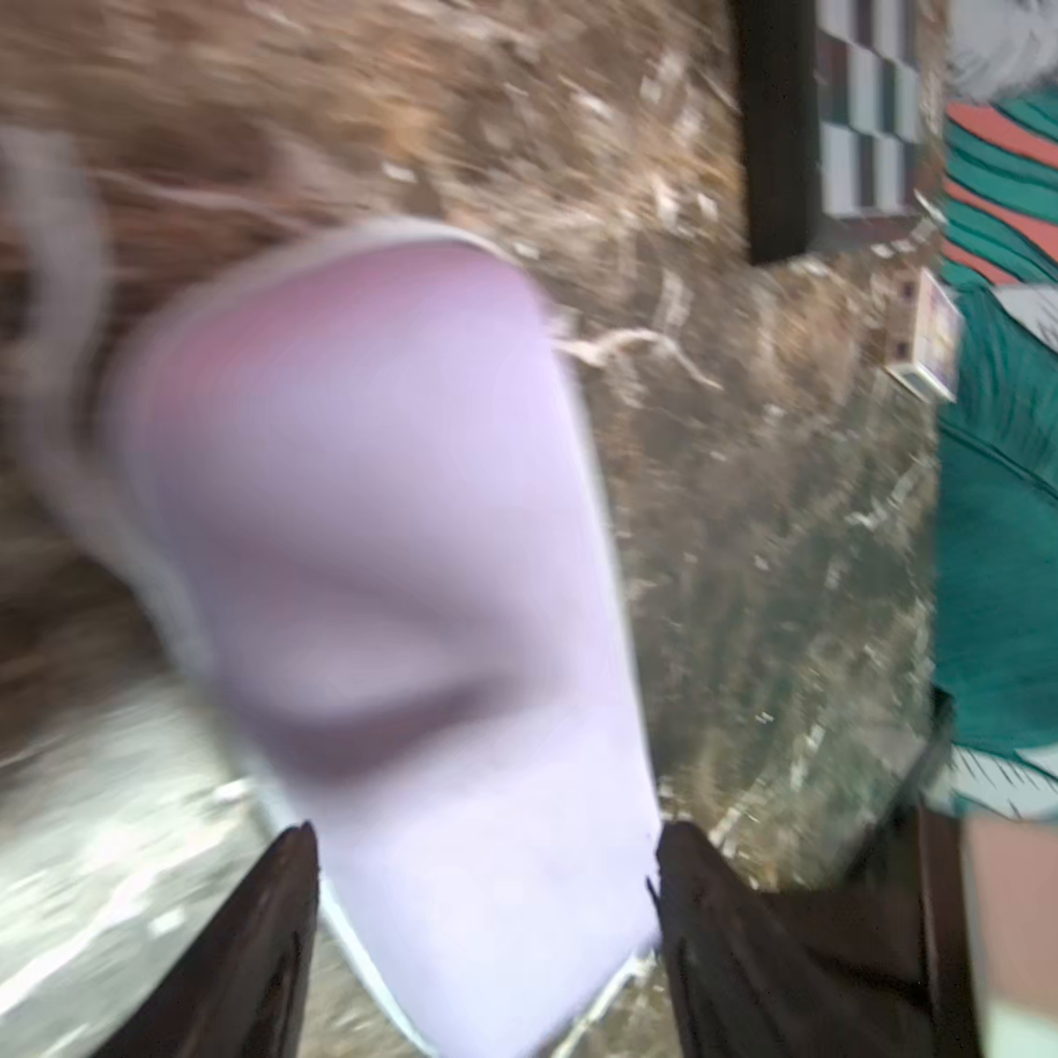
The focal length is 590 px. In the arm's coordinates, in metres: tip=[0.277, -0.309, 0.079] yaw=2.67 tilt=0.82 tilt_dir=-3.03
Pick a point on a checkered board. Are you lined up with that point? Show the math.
Checkered board: pixel (826, 53)
Where the gripper would land if lowered straight down: (354, 764)
Offset right in the image ≈ 0.214 m
Offset up in the image ≈ 0.219 m
Image right, in the arm's axes = (cos(yaw), sin(yaw)) = (cos(2.67), sin(2.67)) = (-0.891, 0.454)
Image up, in the arm's axes = (-sin(yaw), cos(yaw)) = (-0.454, -0.891)
Move = offset right × image right + offset up × image up = 0.214 × (-0.891, 0.454) + 0.219 × (-0.454, -0.891) = (-0.290, -0.098) m
Target = tip + move = (0.277, -0.309) + (-0.290, -0.098) = (-0.013, -0.407) m
Distance to move = √((-0.290)² + (-0.098)²) = 0.306 m
Lined up (within 0.02 m)? 0.306 ≥ 0.02, so no
